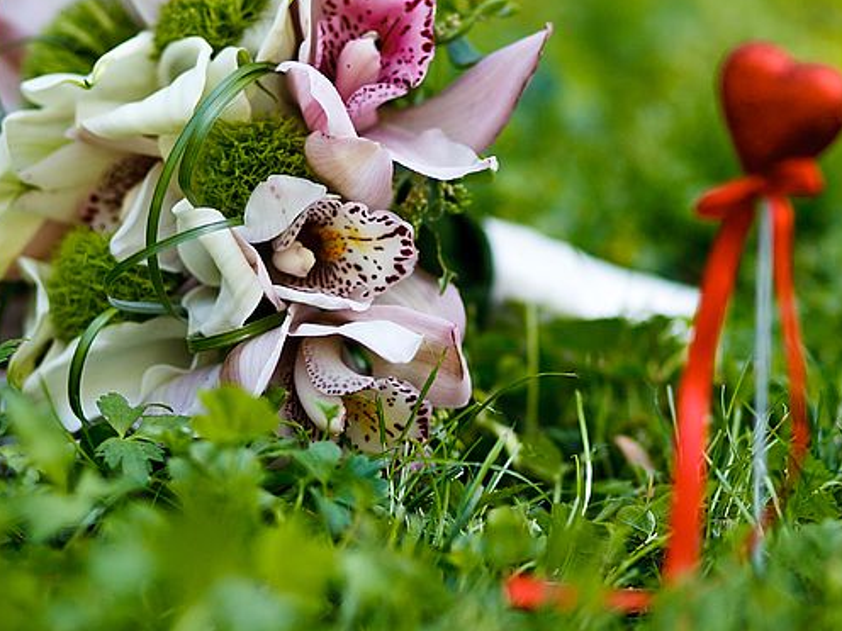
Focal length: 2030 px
the pink orchid flower @ (345, 374) size along longest axis - 9 cm
the green moss ball @ (246, 160) estimated length - 4 cm
measured depth of the thin metal stick @ (761, 372) - 55 cm
line length the thin metal stick @ (761, 372) to the pink orchid flower @ (345, 374) - 12 cm
